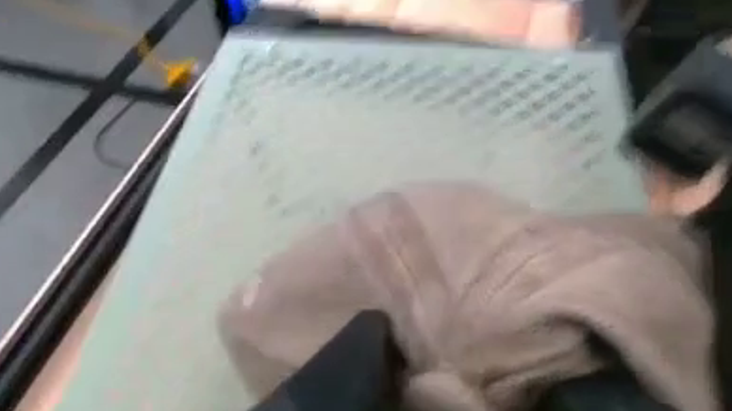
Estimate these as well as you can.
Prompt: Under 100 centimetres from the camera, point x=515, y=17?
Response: yes

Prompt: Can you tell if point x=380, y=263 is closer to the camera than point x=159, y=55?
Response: yes

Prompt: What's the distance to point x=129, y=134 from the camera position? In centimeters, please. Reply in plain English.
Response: Around 185.4 centimetres.

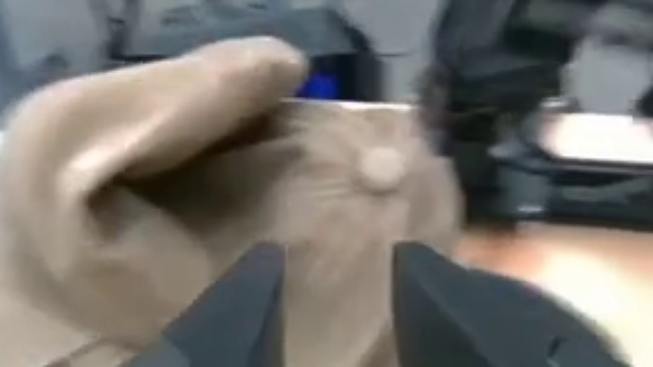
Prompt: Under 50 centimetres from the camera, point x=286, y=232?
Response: yes

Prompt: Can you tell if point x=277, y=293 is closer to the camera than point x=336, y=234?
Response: yes

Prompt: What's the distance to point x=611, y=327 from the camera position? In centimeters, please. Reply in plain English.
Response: Around 52.5 centimetres.

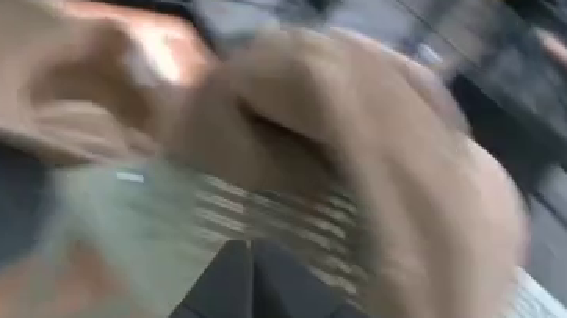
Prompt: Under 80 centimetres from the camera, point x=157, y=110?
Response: yes

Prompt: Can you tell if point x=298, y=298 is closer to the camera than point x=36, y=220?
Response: yes

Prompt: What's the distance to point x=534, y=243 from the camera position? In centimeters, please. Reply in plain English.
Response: Around 271.0 centimetres.

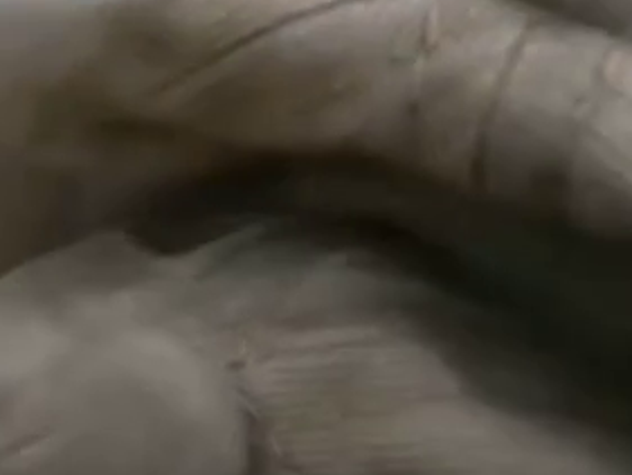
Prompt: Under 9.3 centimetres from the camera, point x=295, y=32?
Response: yes

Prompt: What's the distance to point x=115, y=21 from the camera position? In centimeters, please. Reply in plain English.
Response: Around 7.2 centimetres.

